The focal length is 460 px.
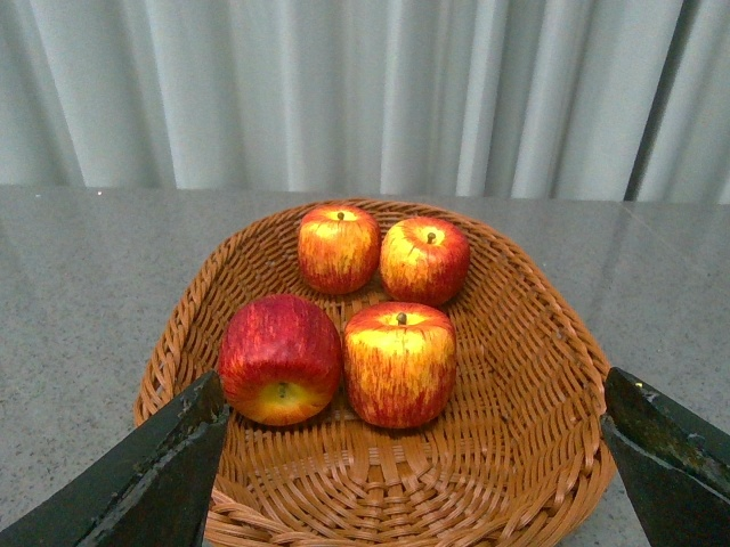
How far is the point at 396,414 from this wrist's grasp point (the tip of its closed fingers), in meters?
0.154

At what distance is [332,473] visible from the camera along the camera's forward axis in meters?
0.241

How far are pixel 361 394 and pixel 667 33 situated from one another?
0.591 metres

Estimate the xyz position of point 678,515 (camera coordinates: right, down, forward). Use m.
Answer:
(0.055, 0.041, 0.079)

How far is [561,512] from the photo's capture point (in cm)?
16.5

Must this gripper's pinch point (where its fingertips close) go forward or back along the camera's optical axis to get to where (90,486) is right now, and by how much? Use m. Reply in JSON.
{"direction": "back", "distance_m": 0.036}

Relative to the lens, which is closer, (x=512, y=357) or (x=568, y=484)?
(x=568, y=484)

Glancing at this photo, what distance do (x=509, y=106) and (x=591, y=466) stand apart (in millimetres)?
551

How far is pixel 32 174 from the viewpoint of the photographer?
691 mm

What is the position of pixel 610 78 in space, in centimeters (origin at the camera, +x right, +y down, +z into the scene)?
(32.1, -26.3, 58.7)

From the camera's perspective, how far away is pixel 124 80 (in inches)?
24.72

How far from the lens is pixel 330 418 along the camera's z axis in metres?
0.273

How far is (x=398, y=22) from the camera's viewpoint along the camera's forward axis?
54.9 centimetres

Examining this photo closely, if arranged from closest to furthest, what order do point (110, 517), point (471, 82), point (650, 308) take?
point (110, 517), point (650, 308), point (471, 82)

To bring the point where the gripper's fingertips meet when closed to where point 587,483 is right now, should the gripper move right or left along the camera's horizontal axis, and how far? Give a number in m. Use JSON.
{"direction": "right", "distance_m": 0.078}

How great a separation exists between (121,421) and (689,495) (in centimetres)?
30.0

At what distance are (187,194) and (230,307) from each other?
395mm

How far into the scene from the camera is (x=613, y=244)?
1.726ft

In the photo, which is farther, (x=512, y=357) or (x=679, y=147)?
(x=679, y=147)

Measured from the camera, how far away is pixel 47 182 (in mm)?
706

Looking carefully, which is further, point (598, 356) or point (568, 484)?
point (598, 356)

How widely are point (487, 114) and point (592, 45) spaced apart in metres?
0.156

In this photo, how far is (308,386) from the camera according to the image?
9.52 inches

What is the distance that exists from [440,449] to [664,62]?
0.583 m

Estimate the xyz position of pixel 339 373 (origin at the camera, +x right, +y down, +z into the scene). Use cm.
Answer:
(-1.4, 5.2, 25.5)

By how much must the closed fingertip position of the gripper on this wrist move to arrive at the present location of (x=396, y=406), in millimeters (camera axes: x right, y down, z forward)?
(8, 46, 142)

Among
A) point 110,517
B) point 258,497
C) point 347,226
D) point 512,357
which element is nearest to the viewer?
point 110,517
